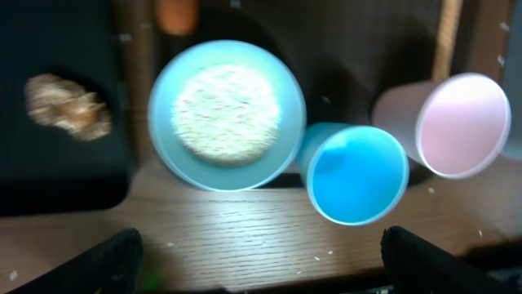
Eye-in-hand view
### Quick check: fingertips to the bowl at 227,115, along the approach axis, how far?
Around 16.0 cm.

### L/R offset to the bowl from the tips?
3.2 cm to the left.

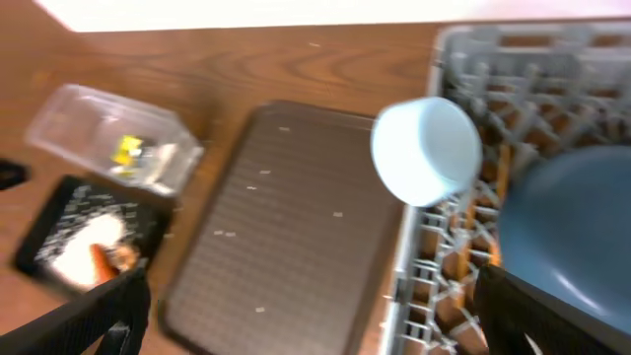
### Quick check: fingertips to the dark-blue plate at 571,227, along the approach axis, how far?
Around 16.6 cm.

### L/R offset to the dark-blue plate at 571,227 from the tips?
22.8 cm to the right.

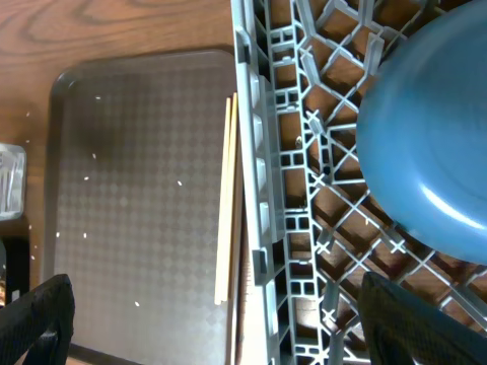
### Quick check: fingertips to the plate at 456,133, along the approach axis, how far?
Around 13.5 cm.

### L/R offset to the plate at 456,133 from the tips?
15.3 cm to the right.

